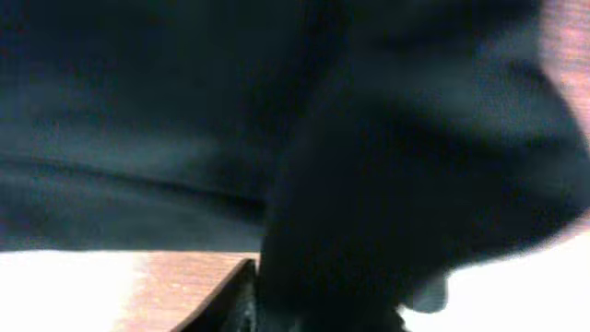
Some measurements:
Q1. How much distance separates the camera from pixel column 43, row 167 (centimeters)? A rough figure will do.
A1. 13cm

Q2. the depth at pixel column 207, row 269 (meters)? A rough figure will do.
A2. 0.18m

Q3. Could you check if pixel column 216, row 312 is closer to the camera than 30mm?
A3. No

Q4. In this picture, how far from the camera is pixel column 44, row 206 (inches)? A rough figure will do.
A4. 6in

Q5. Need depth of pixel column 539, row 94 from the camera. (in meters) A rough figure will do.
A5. 0.13m

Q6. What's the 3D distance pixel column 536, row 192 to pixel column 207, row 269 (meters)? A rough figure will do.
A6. 0.19m

